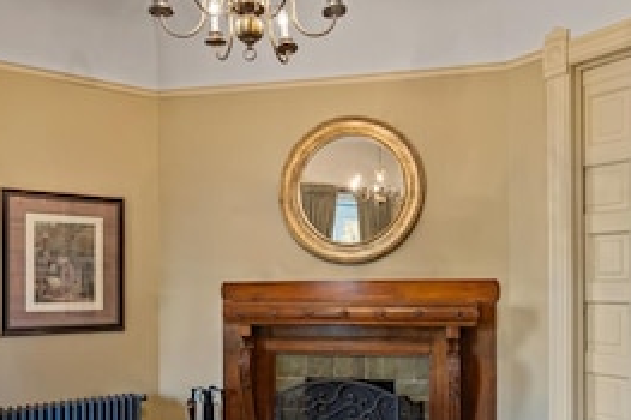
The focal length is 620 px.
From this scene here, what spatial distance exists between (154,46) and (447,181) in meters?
2.12

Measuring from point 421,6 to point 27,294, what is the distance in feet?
9.50

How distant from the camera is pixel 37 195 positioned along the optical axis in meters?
3.69

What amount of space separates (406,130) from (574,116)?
3.11 feet

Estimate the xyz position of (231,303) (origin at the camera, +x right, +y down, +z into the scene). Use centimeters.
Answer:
(-52, 60, 376)

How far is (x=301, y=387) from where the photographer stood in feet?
12.2

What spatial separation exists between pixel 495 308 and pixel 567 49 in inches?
56.8

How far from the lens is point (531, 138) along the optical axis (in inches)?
140

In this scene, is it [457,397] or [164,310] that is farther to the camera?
[164,310]

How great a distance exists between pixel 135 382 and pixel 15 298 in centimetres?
92

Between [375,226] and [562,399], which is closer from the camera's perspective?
[562,399]

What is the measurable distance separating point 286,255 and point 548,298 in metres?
1.58

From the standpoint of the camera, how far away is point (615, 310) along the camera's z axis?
10.3 feet

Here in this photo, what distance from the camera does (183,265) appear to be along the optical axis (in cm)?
410

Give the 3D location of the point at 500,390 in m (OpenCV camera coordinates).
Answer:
(1.07, 1.06, 3.48)

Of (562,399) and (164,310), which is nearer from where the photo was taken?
(562,399)

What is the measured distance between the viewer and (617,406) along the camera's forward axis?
3.08 meters

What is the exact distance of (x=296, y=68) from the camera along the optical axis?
404cm

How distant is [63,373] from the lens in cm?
368

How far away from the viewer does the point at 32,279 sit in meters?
3.65

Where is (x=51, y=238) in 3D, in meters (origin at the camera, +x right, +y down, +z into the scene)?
(-1.59, 0.20, 3.73)
